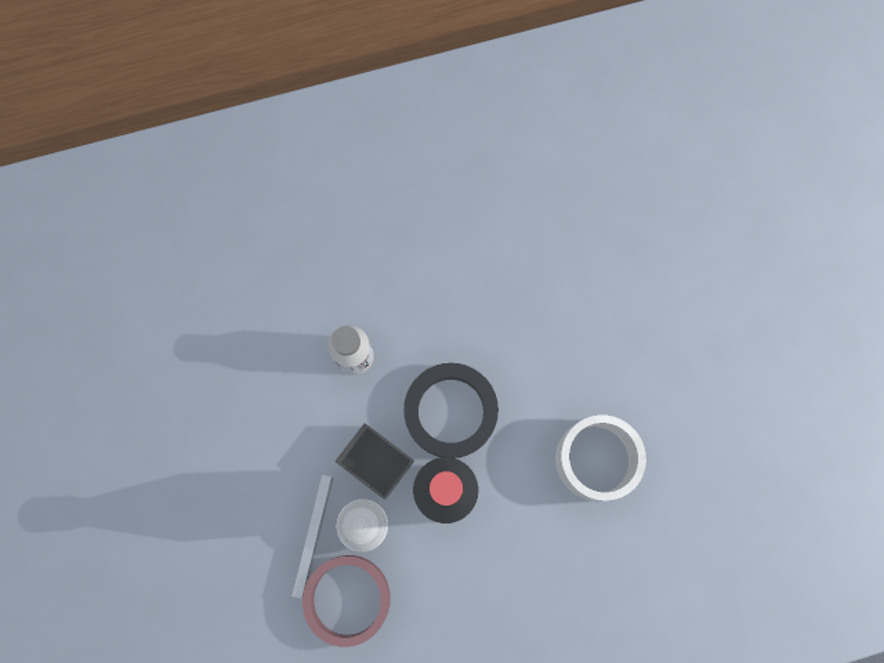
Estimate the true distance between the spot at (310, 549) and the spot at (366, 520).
0.08 meters

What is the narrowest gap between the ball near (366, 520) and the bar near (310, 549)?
0.02 meters

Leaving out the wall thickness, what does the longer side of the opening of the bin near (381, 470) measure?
0.07 meters

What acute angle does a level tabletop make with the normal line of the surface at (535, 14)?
0 deg

